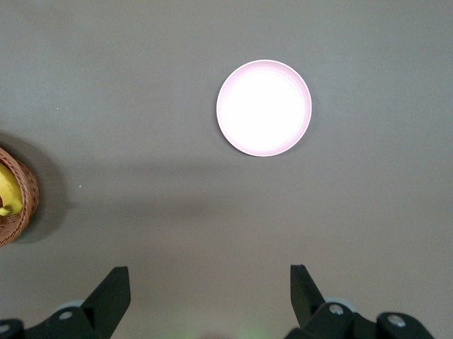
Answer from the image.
The estimated width of the pink plate located at (264, 108) is 20cm.
Along the camera's viewing axis, the pink plate located at (264, 108) is 58cm out.
